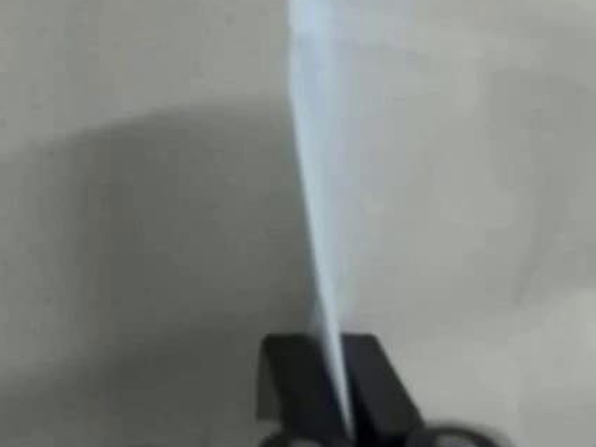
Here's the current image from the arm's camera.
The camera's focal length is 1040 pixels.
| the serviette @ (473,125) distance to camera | 19.0cm |
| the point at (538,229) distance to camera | 20.4cm |
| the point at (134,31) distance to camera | 16.2cm |
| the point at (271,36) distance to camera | 17.3cm |
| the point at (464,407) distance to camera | 21.3cm |
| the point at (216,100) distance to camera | 17.1cm |
